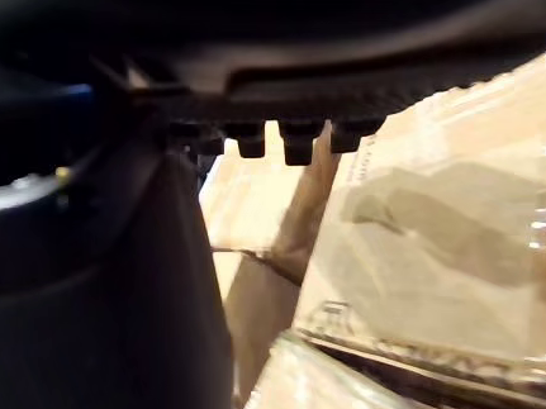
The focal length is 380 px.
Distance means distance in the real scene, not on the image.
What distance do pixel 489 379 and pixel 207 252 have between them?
0.310 feet

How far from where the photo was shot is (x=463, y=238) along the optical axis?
134mm

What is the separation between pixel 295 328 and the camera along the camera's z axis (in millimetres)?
173

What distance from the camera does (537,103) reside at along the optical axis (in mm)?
136

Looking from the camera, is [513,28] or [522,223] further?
[522,223]

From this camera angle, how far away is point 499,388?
0.113m

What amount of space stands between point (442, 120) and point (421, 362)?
0.092 m

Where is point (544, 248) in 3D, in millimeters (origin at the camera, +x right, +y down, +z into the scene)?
(76, 12, 116)

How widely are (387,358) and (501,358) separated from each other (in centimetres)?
3.5

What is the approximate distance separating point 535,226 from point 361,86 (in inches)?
3.51

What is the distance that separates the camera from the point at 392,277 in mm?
147

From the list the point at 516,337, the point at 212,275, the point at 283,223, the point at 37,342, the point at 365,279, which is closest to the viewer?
the point at 37,342

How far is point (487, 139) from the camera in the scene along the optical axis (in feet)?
0.468

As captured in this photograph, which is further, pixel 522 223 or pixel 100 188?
pixel 522 223

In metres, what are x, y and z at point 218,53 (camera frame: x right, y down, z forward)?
(-0.008, -0.021, 0.051)

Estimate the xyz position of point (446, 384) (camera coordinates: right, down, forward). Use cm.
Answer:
(5.2, 5.4, 12.5)

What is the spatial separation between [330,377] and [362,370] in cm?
1.3

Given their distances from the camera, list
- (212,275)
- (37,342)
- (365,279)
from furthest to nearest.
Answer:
1. (365,279)
2. (212,275)
3. (37,342)

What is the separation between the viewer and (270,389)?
6.69 inches

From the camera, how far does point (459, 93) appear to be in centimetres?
16.1

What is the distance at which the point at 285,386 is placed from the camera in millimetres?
164

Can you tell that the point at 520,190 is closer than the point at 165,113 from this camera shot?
No

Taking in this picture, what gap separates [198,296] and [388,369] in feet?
0.335
